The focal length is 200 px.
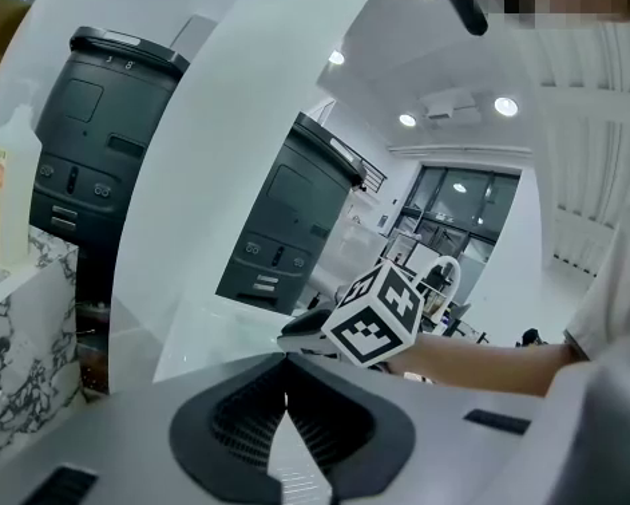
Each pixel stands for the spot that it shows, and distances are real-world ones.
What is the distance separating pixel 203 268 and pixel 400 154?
7.818m

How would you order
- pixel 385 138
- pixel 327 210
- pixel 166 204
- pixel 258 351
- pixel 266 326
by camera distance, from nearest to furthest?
pixel 166 204 → pixel 258 351 → pixel 266 326 → pixel 327 210 → pixel 385 138

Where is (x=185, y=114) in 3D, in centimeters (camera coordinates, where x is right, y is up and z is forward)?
(-20.5, 23.2, 25.1)

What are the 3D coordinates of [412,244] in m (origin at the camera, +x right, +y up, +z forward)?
(1.465, 0.121, 2.949)

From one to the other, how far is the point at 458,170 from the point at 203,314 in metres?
7.223

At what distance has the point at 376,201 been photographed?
23.049 feet

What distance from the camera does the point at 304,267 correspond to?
898mm

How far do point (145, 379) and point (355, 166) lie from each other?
3.265ft

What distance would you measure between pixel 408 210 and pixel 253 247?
675.8 centimetres

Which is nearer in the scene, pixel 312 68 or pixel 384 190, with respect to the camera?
pixel 312 68

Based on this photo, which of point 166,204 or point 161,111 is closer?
point 166,204

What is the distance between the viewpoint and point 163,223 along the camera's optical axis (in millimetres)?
296

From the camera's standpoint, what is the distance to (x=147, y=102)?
0.399 metres

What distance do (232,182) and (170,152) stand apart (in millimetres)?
120

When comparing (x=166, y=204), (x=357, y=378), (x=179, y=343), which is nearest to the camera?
(x=357, y=378)

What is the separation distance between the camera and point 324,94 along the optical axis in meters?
5.067

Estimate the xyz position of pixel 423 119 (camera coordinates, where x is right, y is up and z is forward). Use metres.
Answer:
(3.103, 3.614, 4.814)

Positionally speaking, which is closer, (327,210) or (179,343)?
(179,343)

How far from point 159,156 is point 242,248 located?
1.456 ft

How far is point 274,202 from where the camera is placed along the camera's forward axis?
2.226ft

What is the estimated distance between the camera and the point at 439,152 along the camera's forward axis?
17.969ft

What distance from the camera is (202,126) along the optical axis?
0.270 m

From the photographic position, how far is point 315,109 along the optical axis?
17.103 feet
